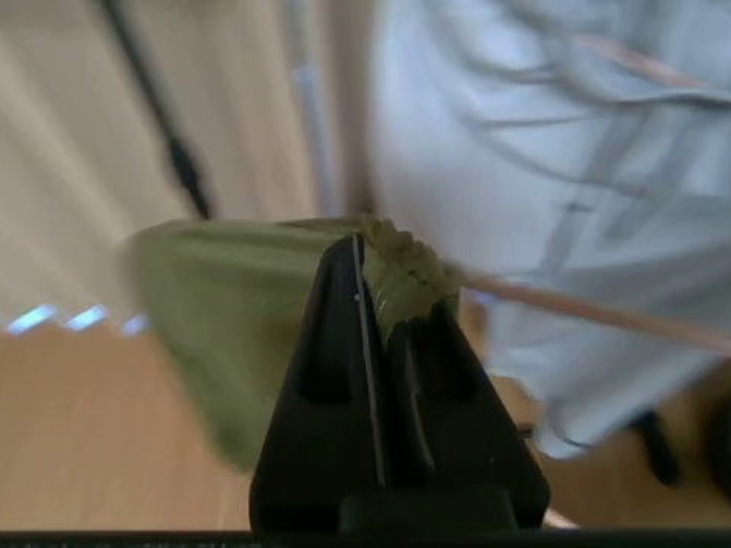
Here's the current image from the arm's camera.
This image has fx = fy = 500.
Q: How much distance separates the camera from pixel (584, 279)? Round it. Reply in plain English.
A: I'd say 51 cm.
Q: So how far away from us is pixel (107, 495) in this picture? Round it. Reply in plain English.
A: It's about 108 cm away.
Q: depth from camera for pixel (66, 250)
Round it. Reply in plain English.
A: It's 95 cm away.
Q: Please estimate how far pixel (518, 407) lies from pixel (648, 478). Round it. Reply in plain English.
A: I'd say 28 cm.
Q: So how far away from us is pixel (102, 96) in this picture? Round it. Reply in plain English.
A: 64 cm from the camera.
Q: What depth does the camera see pixel (518, 407) at? Round it. Reply in plain English.
A: It's 115 cm away.
Q: Q: distance between pixel (107, 495) and pixel (102, 96)? Round it. Reply in plain English.
A: They're about 89 cm apart.
